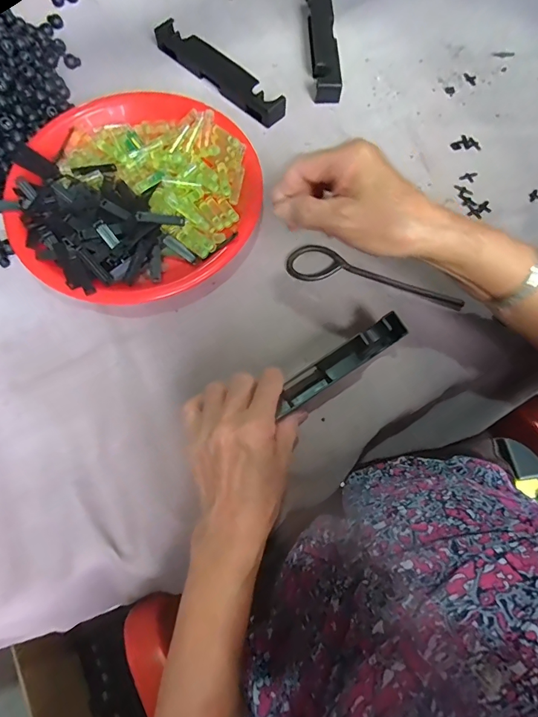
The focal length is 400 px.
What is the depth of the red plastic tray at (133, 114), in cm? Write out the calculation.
Edges: (3, 215), (260, 215)
Actual size ≈ 27.0 cm
Apparent size = 260 − 3 = 257 px
Distance from the camera = focal length × actual size ÷ apparent size = 400 × 27.0 ÷ 257 = 42.0 cm
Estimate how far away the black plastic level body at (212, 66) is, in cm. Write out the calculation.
Edges: (157, 26), (282, 118)
Actual size ≈ 18.9 cm
Apparent size = √((282 − 157)² + (118 − 26)²) = 155 px
Distance from the camera = focal length × actual size ÷ apparent size = 400 × 18.9 ÷ 155 = 48.8 cm
